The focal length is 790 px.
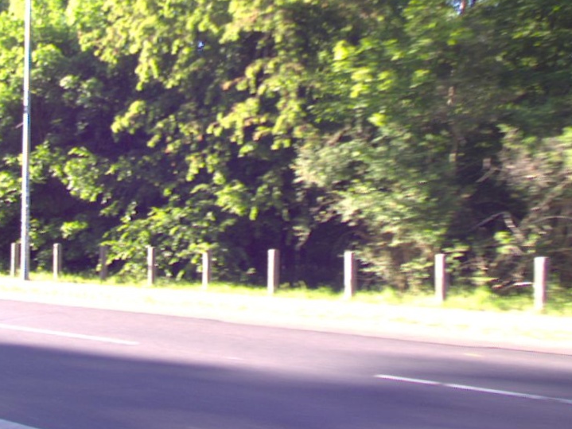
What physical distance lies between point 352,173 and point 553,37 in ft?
16.3

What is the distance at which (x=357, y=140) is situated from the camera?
59.3 ft

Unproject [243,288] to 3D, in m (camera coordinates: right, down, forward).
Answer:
(-0.99, 1.59, 17.76)

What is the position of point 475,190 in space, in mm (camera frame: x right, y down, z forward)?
(3442, -439, 15663)

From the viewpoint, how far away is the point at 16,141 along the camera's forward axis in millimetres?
21243

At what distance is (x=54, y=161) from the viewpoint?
20374mm

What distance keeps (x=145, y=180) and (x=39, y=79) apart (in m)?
3.98

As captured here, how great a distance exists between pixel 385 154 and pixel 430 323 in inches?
221

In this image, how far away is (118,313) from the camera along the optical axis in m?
11.8

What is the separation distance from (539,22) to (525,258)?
216 inches

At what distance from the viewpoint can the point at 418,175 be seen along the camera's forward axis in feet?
51.4

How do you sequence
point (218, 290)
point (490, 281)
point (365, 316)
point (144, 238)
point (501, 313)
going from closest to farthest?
1. point (365, 316)
2. point (501, 313)
3. point (490, 281)
4. point (218, 290)
5. point (144, 238)

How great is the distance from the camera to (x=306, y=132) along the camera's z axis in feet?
62.5

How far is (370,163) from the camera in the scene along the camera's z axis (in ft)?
51.5

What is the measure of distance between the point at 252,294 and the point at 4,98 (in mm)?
8828

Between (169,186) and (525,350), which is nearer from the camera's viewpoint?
(525,350)

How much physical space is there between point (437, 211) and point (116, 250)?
27.0 feet

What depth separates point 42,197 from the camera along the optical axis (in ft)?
72.7

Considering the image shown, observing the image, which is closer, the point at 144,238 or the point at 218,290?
the point at 218,290

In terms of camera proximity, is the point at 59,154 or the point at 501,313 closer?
the point at 501,313

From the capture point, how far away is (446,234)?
14.9 meters

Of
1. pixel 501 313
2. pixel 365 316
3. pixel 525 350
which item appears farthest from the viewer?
pixel 501 313

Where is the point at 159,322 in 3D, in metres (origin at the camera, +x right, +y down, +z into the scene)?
(-1.72, 1.44, 10.69)
